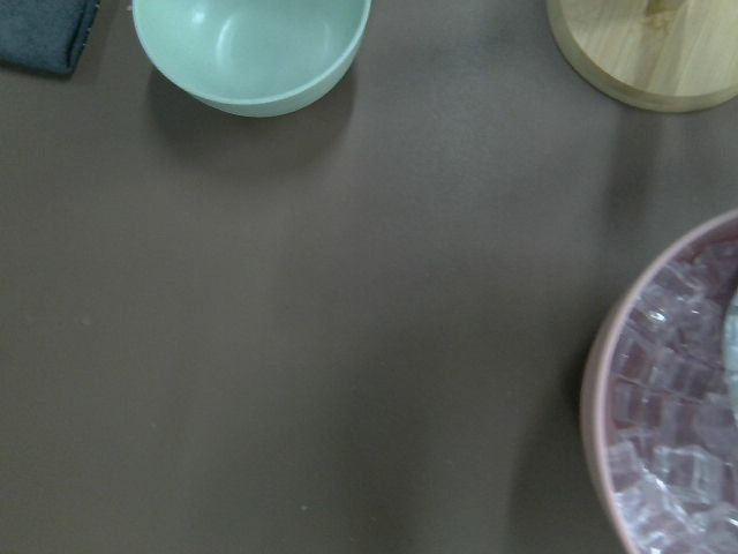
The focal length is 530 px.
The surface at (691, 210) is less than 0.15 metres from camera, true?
No.

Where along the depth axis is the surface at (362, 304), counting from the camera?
Around 0.326 metres.

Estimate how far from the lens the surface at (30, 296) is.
That's 0.333 metres.

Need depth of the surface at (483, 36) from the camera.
The depth is 0.351 metres.

